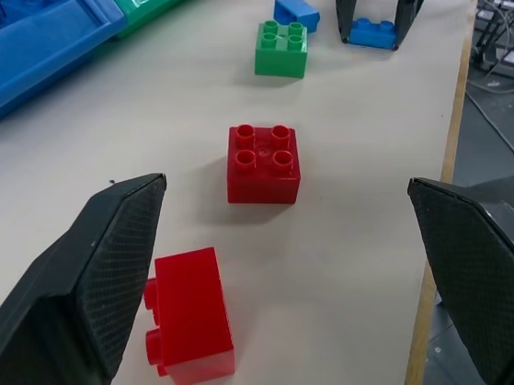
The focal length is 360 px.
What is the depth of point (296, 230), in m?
0.152
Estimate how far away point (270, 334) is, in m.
0.123
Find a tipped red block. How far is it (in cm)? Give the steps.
Pixel: (190, 324)
Endpoints: (156, 324), (226, 310)
Span in pixels = √((226 − 156)² + (324 − 310)²) = 71 px
Physical span ≈ 2.0 cm
Distance from the camera = focal length × physical span / span in pixels = 360 × 2.0 / 71 = 10.1 cm
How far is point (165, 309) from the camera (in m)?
0.106
